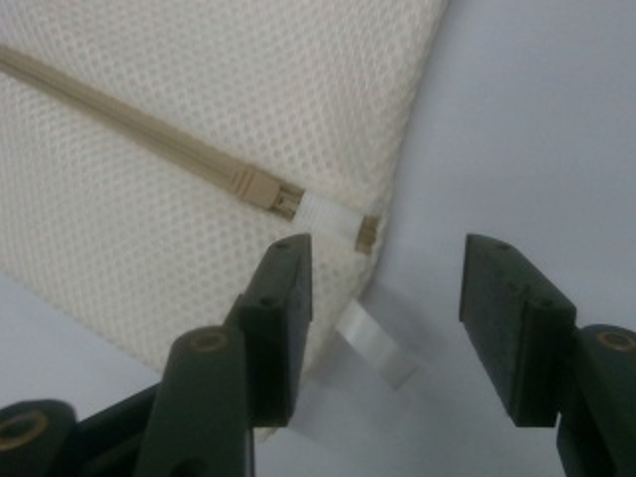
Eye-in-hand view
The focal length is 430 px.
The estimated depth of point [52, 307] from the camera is 19.1cm.
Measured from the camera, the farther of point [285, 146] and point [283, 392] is point [285, 146].
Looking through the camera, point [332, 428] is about 16.1cm away.
